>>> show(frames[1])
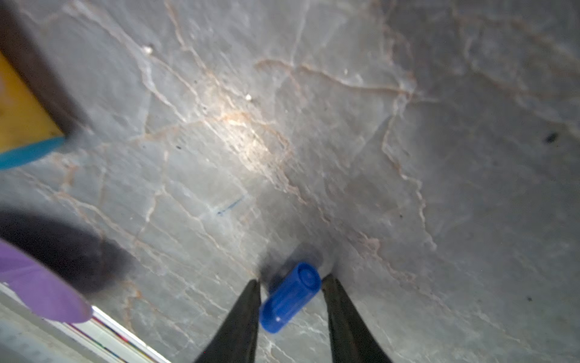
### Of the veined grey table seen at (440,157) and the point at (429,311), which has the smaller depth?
the veined grey table seen at (440,157)

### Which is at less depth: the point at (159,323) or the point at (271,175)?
the point at (271,175)

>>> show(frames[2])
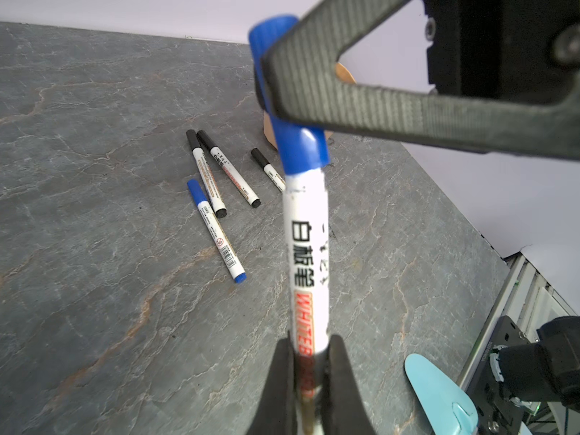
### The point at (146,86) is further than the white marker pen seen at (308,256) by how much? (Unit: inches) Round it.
13 inches

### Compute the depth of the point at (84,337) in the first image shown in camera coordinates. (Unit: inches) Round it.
6 inches

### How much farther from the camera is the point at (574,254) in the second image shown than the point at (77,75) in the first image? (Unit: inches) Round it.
16 inches

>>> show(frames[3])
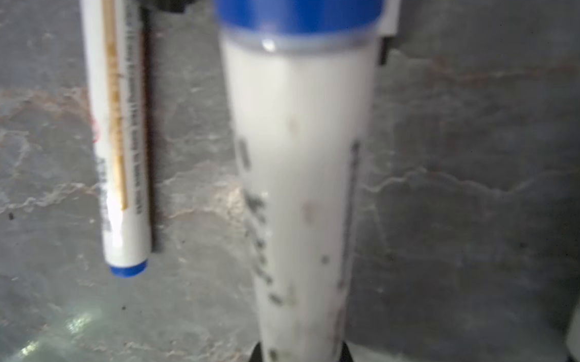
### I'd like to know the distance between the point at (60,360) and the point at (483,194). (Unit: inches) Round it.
9 inches

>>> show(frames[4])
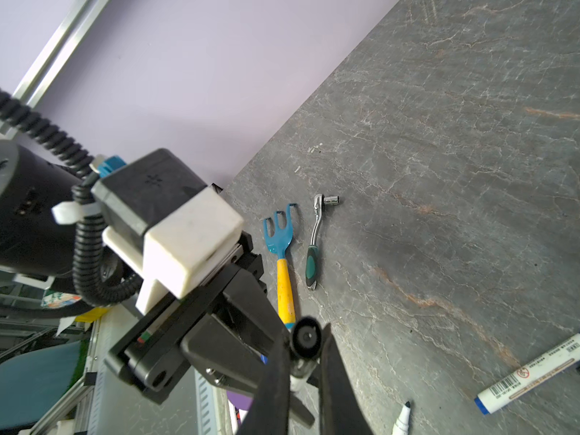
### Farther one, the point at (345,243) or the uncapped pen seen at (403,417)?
the point at (345,243)

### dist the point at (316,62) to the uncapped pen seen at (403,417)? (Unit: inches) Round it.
26 inches

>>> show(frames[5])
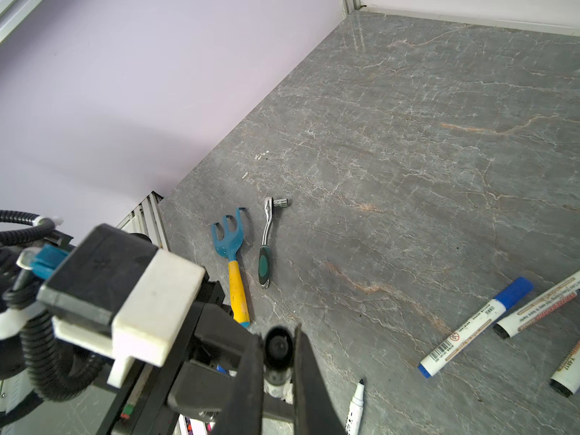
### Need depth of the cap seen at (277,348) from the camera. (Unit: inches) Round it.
3 inches

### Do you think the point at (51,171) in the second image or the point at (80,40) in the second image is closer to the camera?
the point at (51,171) in the second image

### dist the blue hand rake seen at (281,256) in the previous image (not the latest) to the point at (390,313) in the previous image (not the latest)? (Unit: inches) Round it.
8 inches

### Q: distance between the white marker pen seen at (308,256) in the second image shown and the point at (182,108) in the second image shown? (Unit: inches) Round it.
16 inches

